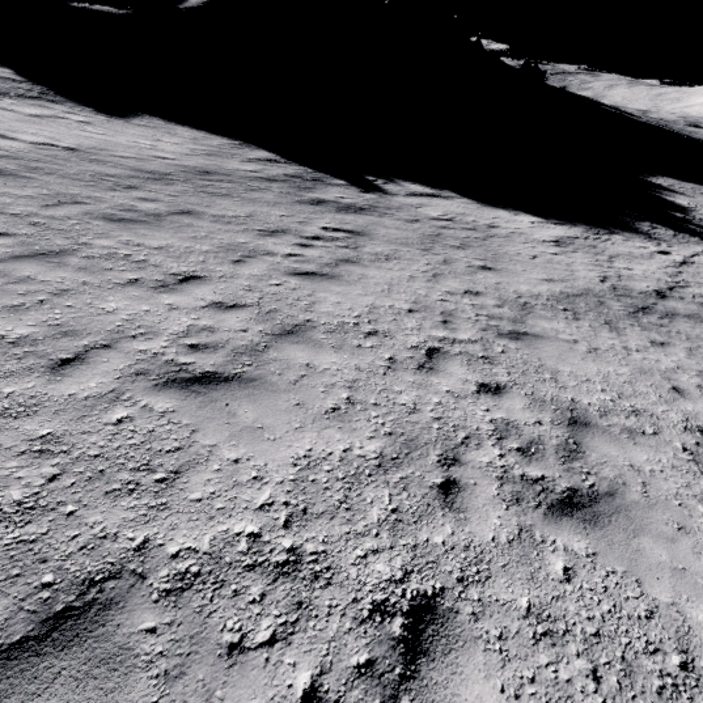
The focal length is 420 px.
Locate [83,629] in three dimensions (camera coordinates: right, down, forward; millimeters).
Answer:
(-1565, 1606, 2464)

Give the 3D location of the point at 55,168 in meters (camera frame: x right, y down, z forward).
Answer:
(-7.85, -4.88, 10.58)

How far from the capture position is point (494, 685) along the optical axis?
2.79m

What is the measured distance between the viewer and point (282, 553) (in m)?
3.18

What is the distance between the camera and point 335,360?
225 inches

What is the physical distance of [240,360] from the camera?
16.9 feet

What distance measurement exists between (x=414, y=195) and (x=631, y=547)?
16400mm

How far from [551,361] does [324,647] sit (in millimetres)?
6166

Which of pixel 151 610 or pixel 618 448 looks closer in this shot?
pixel 151 610

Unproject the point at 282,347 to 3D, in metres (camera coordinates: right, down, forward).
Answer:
(-0.95, -0.07, 5.66)

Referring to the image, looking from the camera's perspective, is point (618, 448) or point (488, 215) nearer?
point (618, 448)

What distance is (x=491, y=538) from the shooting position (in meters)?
3.78

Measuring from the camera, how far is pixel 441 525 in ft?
12.4

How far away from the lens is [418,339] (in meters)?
6.91

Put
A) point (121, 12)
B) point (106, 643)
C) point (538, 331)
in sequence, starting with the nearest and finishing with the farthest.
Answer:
point (106, 643) < point (538, 331) < point (121, 12)

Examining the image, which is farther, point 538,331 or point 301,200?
point 301,200

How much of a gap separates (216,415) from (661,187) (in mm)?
34667

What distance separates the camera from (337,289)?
794 centimetres

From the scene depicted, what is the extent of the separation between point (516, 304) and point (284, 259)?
5.34 meters

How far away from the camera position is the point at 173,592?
2754 mm

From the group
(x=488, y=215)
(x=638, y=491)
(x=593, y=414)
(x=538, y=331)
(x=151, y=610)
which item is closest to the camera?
(x=151, y=610)

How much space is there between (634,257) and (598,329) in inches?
342

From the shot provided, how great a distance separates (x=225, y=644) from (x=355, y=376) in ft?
11.0
